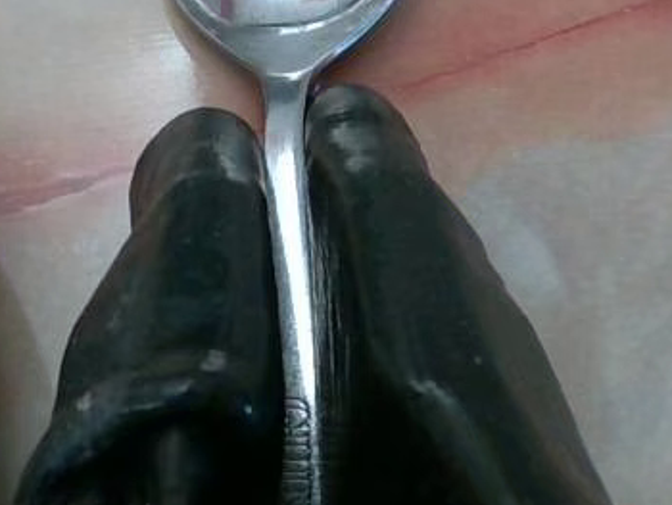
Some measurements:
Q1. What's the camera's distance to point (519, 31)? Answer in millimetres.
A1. Maybe 115 mm.

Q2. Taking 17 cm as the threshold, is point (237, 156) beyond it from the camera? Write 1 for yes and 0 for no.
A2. 0

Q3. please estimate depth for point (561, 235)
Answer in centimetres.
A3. 10.4 cm.

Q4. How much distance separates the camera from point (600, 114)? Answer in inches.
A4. Approximately 4.4 in.

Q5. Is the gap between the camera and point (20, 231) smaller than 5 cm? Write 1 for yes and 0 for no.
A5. 0

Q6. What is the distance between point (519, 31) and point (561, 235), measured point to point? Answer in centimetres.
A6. Best guess: 3.2 cm.

